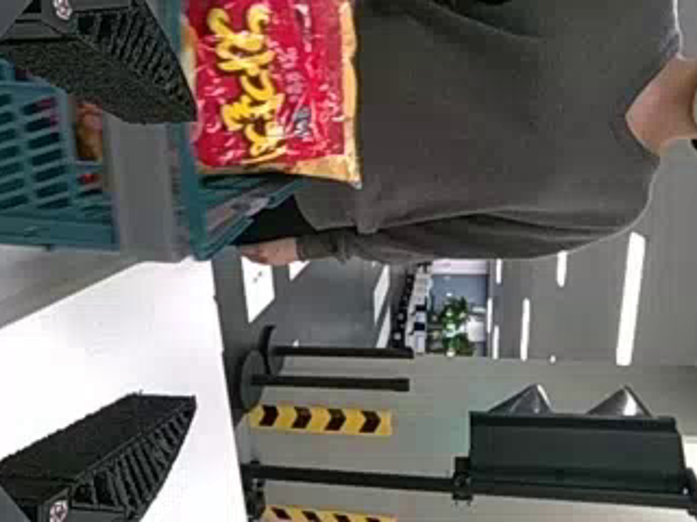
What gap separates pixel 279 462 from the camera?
2.72 m

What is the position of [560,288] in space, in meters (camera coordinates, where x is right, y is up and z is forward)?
(2.870, -0.367, 6.233)

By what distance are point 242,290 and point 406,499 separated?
1460mm

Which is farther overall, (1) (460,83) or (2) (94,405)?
(1) (460,83)

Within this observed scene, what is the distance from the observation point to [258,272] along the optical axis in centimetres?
279.7

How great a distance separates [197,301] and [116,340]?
159 millimetres

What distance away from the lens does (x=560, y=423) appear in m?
1.65

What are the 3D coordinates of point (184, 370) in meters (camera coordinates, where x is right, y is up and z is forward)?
(-0.206, -0.138, 0.604)

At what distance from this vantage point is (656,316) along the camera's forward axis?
345.9cm

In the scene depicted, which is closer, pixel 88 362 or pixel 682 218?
pixel 88 362

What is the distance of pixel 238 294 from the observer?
253.5 centimetres

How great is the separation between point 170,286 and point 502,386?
8.405 feet

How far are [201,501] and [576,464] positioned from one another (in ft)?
4.67

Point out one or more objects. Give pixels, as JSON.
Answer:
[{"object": "crate", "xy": [144, 190]}]

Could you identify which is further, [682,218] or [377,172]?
[682,218]

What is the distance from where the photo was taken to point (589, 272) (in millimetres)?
5127

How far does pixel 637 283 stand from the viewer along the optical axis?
3.79m

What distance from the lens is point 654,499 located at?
149.1 cm
